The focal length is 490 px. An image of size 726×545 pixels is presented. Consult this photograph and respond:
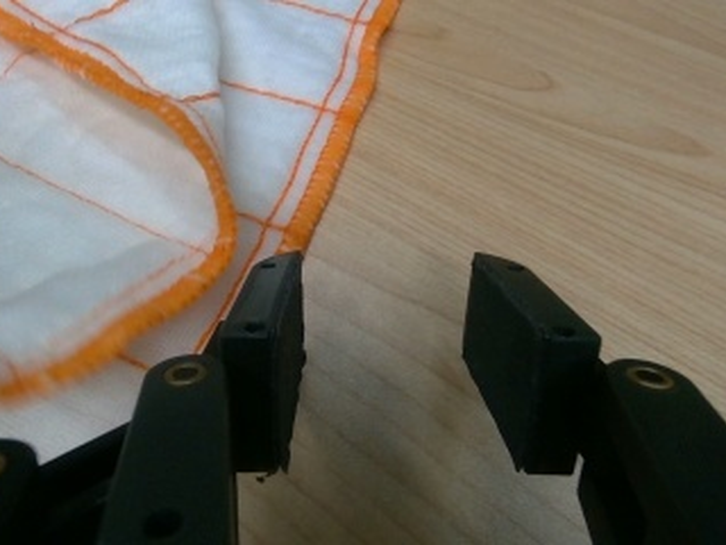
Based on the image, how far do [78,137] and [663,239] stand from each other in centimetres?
17.0

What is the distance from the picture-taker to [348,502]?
0.10 meters

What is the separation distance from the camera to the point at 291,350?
3.29 inches

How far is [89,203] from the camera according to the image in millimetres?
130

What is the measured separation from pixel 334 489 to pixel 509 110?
12.5cm

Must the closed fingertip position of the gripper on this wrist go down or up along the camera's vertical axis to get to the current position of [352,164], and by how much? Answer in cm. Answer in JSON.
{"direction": "up", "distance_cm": 4.0}

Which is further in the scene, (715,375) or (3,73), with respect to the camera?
(3,73)

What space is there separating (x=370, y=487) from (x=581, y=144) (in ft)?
0.39

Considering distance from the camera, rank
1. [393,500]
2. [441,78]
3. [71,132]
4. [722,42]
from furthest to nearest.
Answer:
[722,42], [441,78], [71,132], [393,500]

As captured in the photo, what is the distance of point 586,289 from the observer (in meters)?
0.13

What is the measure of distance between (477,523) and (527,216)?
0.08 m

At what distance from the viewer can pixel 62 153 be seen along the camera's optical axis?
138mm

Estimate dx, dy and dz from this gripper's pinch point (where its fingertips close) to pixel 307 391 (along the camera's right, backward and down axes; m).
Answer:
(-0.015, 0.002, 0.018)

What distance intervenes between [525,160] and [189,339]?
10.8 centimetres

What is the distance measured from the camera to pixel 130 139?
0.14 m

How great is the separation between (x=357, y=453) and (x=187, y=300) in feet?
0.18

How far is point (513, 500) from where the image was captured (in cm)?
10.3

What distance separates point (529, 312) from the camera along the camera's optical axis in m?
0.07

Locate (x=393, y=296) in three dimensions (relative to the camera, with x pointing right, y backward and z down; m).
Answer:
(0.007, -0.124, 0.006)

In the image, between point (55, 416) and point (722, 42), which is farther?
point (722, 42)

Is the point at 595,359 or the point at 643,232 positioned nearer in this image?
the point at 595,359

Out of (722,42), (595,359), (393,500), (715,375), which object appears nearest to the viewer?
(595,359)

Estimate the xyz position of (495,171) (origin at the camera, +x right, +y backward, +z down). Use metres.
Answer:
(0.039, -0.147, -0.030)

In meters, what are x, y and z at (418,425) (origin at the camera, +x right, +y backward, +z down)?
(0.012, -0.109, 0.034)

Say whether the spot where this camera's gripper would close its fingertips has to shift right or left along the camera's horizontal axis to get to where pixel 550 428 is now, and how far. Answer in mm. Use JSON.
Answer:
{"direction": "right", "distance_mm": 24}

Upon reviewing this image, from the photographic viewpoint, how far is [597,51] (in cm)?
17.8

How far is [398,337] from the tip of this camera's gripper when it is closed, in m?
0.01
